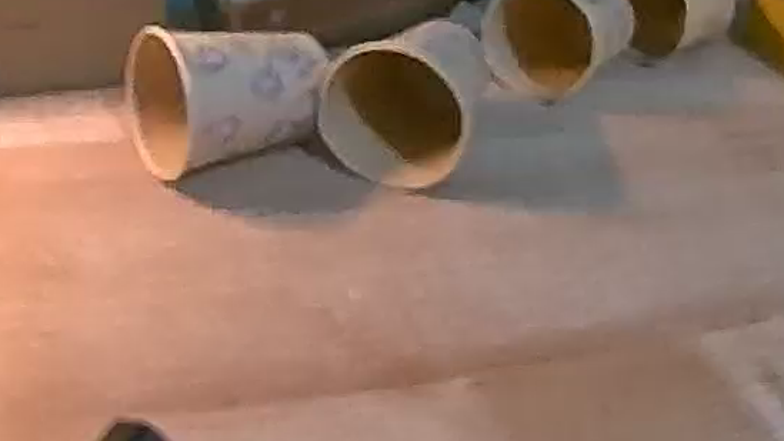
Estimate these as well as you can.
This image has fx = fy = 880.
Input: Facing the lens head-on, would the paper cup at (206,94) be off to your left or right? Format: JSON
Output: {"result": "right"}
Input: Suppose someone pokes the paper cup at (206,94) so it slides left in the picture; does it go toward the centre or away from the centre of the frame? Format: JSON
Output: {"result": "away from the centre"}
